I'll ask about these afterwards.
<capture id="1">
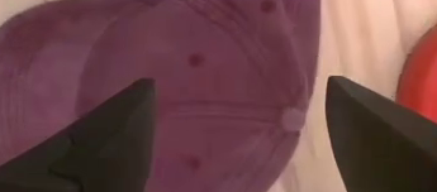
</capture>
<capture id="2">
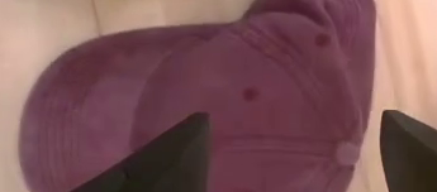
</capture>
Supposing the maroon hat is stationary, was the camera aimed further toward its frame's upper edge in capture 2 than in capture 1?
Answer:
yes
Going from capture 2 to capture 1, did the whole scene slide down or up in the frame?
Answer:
up
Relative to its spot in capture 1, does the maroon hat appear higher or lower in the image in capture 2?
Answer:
lower
